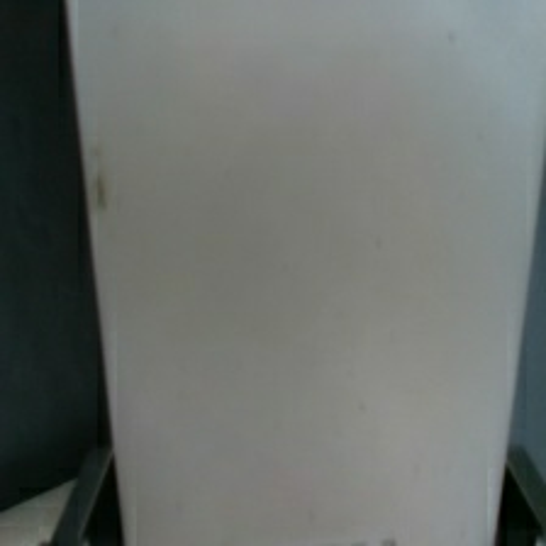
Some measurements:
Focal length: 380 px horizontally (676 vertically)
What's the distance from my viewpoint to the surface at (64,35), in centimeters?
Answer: It's 19.7 cm away.
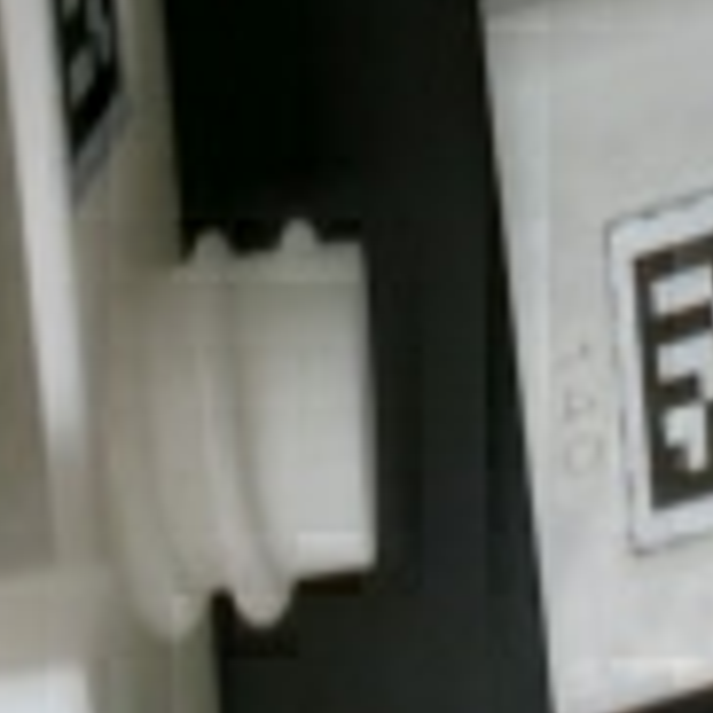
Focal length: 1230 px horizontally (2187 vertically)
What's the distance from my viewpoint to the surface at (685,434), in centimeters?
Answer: It's 15.6 cm away.
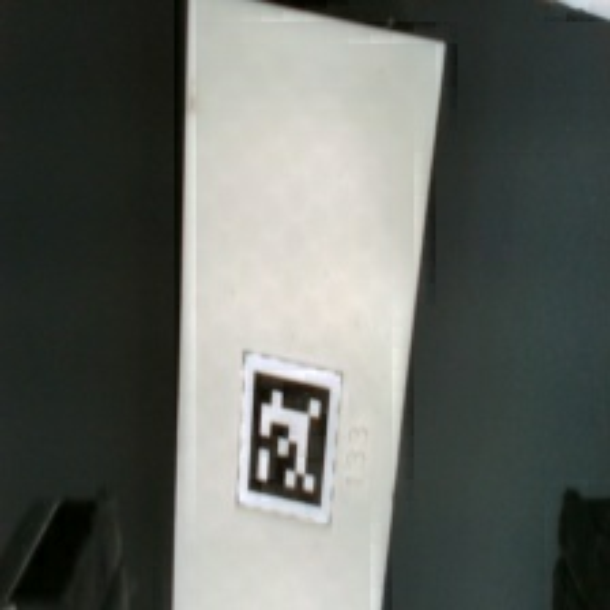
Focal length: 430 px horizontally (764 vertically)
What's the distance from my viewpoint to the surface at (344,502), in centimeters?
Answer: It's 12.2 cm away.
